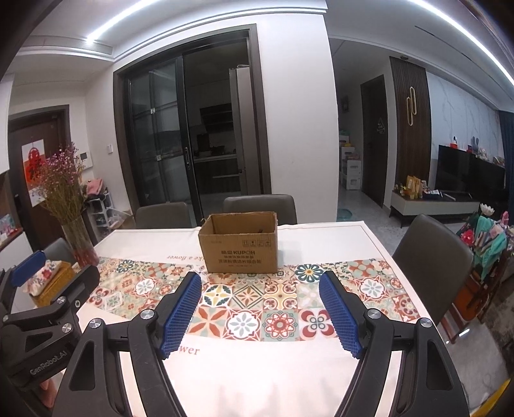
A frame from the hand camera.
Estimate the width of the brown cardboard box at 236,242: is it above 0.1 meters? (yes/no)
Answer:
Yes.
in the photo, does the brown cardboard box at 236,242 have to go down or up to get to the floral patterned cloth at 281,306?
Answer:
Down.
